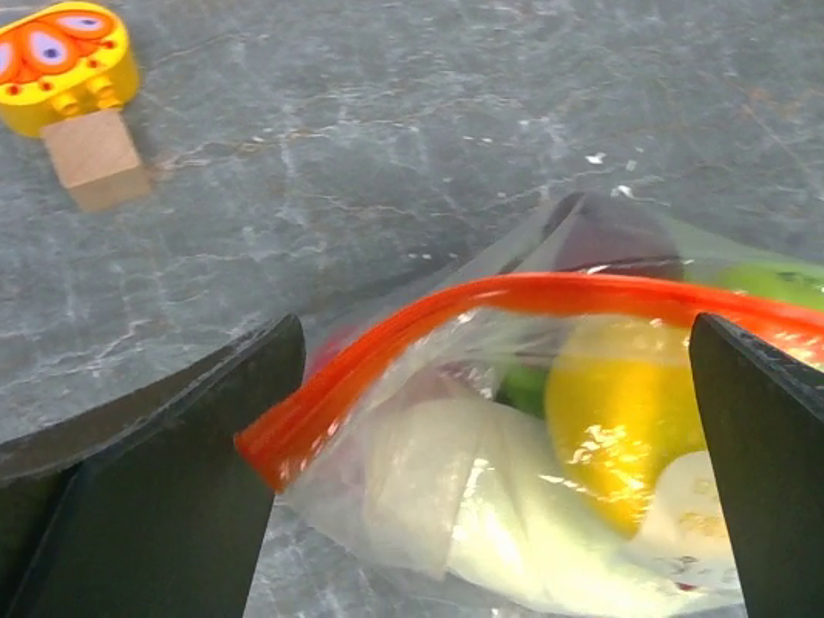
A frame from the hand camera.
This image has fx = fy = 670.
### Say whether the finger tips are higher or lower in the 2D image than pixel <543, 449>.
higher

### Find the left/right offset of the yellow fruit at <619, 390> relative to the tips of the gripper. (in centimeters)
right by 3.3 cm

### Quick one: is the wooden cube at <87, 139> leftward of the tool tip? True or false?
true

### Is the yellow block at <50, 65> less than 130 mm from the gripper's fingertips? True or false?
false

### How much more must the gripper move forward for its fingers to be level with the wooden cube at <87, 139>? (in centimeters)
approx. 13.5 cm

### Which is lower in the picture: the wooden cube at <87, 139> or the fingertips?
the fingertips

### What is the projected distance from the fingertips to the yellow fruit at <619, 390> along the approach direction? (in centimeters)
approx. 0.6 cm

